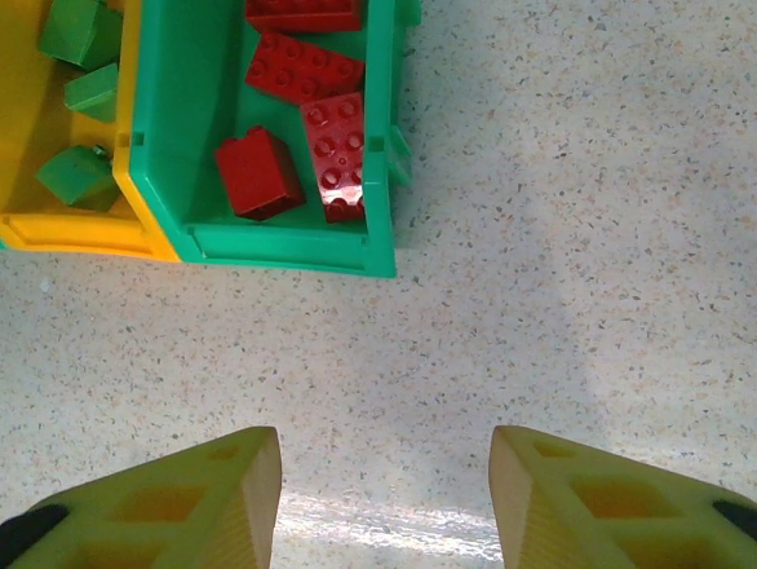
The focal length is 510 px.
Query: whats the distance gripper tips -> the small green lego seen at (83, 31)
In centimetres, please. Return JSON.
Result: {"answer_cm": 31}
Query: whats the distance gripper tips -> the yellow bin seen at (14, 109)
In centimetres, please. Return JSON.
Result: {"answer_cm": 32}
